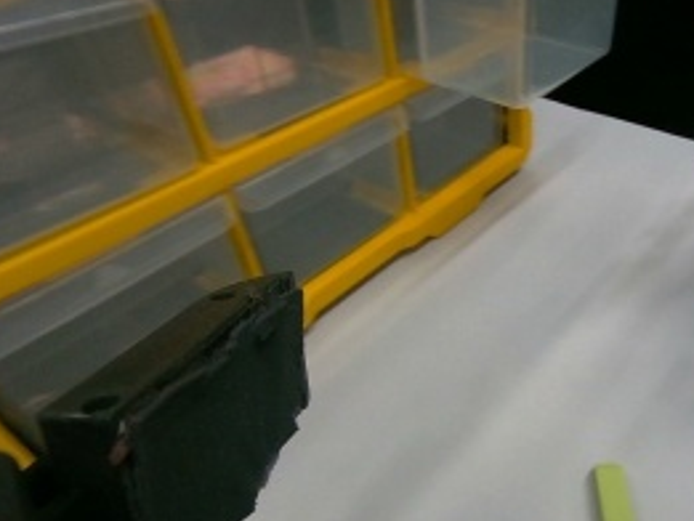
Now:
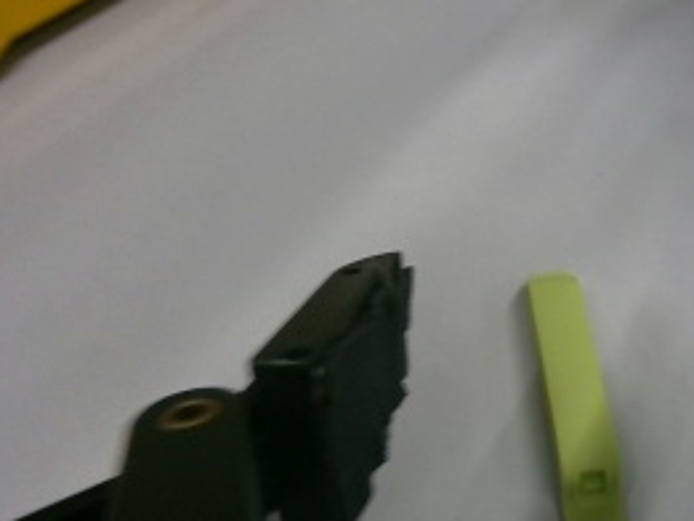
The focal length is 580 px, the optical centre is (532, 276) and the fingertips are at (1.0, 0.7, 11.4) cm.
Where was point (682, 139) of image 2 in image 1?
[689, 378]
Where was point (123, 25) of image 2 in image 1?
[365, 302]
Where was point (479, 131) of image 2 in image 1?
[567, 372]
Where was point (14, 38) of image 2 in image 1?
[318, 314]
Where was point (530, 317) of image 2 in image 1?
[595, 490]
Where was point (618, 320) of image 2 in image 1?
[647, 495]
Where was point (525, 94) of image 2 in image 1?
[596, 347]
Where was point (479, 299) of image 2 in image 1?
[566, 478]
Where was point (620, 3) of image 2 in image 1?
[655, 285]
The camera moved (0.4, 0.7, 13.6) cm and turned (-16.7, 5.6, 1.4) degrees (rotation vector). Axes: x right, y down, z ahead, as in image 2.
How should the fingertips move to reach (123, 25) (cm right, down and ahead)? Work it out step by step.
Match in image 1: (365, 302)
Lens distortion: small
With the camera's turn undone = (365, 302) rotated by (16.7, -5.6, -1.4) degrees = (294, 133)
Disparity in x = 294 - 123 = 171 px
Pixels from centre = 294 - 532 = -238 px
Depth = (focal length * move right - pixels from centre * move ahead) / disparity = (580 * 0.4 - (-238) * 13.6) / 171 = (232 - (-3236.8)) / 171 = 3468.8 / 171 = 20.3 cm
Right of the camera ~ -14.5 cm
Down from the camera ~ -8.9 cm
Offset = (right, down, depth) - fingertips = (-14.5, -8.9, 20.3) - (1.0, 0.7, 11.4) = (-15.5, -9.6, 8.9) cm
Between the fingers? no
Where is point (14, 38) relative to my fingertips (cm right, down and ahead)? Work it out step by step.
Match in image 1: (318, 314)
Lens distortion: small
With the camera's turn undone = (318, 314) rotated by (16.7, -5.6, -1.4) degrees = (244, 147)
Disparity in x = 244 - 14 = 230 px
Pixels from centre = 244 - 532 = -288 px
Depth = (focal length * move right - pixels from centre * move ahead) / disparity = (580 * 0.4 - (-288) * 13.6) / 230 = (232 - (-3916.8)) / 230 = 4148.8 / 230 = 18.0 cm
Right of the camera ~ -16.2 cm
Down from the camera ~ -7.5 cm
Offset = (right, down, depth) - fingertips = (-16.2, -7.5, 18.0) - (1.0, 0.7, 11.4) = (-17.2, -8.2, 6.6) cm
Between the fingers? no
